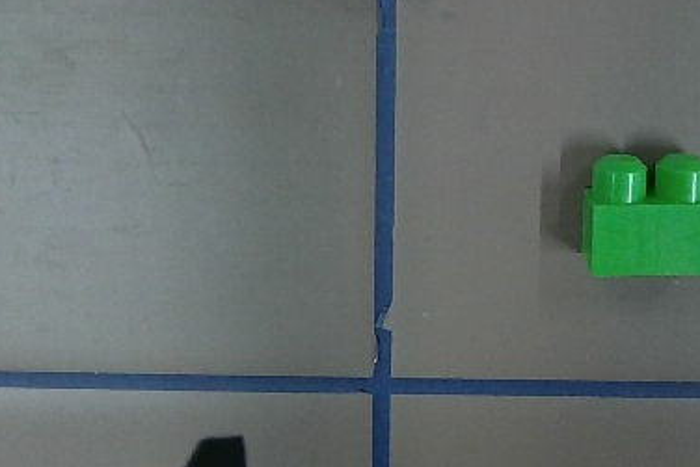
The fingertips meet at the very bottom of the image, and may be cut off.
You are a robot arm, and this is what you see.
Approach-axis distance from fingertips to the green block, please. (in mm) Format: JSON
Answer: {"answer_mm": 268}
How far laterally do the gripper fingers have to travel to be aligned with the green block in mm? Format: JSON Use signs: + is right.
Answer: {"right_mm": 84}
